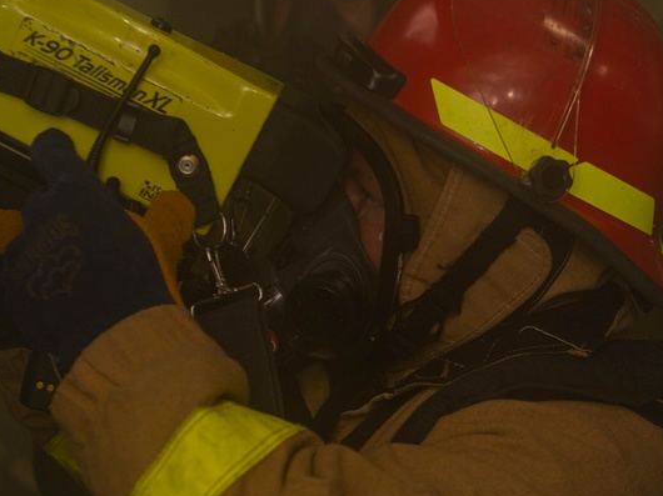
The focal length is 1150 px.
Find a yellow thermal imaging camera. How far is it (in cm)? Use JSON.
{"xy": [111, 95], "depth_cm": 94.0}
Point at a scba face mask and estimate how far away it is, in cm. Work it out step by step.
Pixel: (317, 259)
Endpoints: (267, 314), (394, 176)
Span in the image = sqrt((394 - 267)^2 + (314 - 176)^2) = 188 px
Physical span: about 16.2 cm
Distance from the camera = focal length * physical span / span in the image = 1150 * 16.2 / 188 = 99.1 cm
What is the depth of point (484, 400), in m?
0.929
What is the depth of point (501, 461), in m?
0.872
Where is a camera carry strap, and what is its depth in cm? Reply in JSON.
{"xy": [101, 116], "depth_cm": 94.0}
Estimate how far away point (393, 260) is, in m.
0.993
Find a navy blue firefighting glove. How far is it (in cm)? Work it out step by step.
Pixel: (86, 254)
Endpoints: (59, 371), (104, 186)
Span in the image = sqrt((104 - 59)^2 + (371 - 186)^2) = 190 px
Physical span: about 14.1 cm
Distance from the camera = focal length * physical span / span in the image = 1150 * 14.1 / 190 = 85.3 cm
